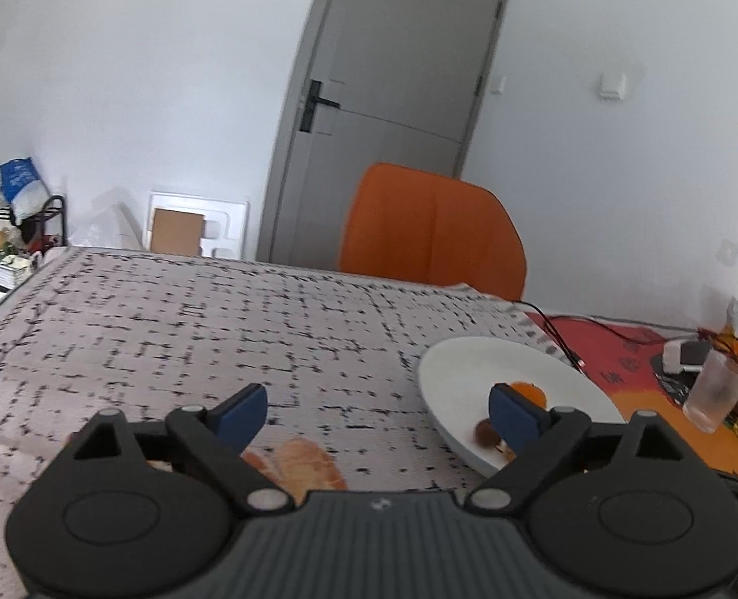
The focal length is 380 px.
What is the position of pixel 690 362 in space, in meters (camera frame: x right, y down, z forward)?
(0.569, 0.113, 0.489)

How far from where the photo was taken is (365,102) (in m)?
1.515

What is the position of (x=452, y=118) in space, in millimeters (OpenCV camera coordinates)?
(394, -861, 1635)

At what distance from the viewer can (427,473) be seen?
244 mm

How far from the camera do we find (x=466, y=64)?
1517 millimetres

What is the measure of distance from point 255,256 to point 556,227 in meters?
1.280

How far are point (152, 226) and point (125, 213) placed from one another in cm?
18.3

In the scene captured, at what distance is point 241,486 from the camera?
0.208ft

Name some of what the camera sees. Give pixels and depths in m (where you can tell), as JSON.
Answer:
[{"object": "glass", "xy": [713, 391]}, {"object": "plate", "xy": [466, 360], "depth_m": 0.352}]

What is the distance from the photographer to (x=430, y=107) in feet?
5.207

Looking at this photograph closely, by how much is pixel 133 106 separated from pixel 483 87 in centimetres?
161.7

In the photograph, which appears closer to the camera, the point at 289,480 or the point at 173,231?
the point at 289,480

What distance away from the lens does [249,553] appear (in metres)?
0.046

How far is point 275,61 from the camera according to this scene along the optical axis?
1350 millimetres

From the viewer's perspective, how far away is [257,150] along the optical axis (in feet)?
4.956

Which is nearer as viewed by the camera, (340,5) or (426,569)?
(426,569)

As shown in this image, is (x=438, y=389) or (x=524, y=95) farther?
(x=524, y=95)

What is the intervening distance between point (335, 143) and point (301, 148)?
15.2cm
